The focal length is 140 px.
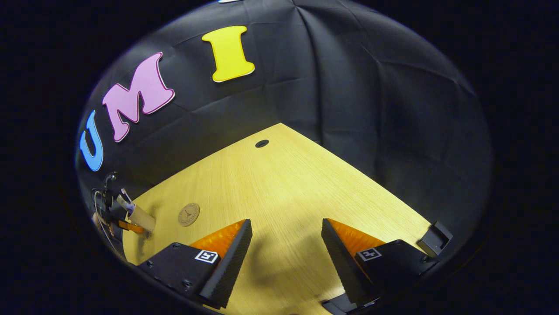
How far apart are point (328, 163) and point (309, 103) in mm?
371

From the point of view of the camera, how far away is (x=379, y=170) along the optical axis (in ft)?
1.67

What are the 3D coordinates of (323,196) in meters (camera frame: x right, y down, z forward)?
(0.083, 0.076, 0.253)

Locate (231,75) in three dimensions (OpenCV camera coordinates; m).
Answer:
(-0.177, -0.358, 0.398)

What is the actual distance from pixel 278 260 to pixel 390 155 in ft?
1.80

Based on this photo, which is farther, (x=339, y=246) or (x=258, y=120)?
(x=258, y=120)

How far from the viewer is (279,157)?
0.41 metres

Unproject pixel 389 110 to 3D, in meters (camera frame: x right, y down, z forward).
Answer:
(0.382, -0.200, 0.346)

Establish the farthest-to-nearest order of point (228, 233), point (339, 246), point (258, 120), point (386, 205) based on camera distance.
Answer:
point (258, 120), point (386, 205), point (228, 233), point (339, 246)

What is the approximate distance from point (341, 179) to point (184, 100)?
22.41 inches

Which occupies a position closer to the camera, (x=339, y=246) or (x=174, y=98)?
(x=339, y=246)

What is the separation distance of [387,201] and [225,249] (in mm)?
257

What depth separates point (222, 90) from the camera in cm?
42.5

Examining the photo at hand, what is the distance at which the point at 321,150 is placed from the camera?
1.227 ft

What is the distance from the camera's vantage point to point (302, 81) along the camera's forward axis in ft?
1.63

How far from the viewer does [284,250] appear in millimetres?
183

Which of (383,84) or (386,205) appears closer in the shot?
(386,205)

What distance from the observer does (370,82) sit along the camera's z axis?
338mm

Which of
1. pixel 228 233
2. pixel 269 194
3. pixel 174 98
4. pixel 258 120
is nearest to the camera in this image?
pixel 228 233

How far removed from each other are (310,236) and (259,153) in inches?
13.16

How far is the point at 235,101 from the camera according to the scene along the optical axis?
0.47 metres

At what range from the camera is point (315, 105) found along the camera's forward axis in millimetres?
558

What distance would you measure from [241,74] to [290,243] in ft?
1.91
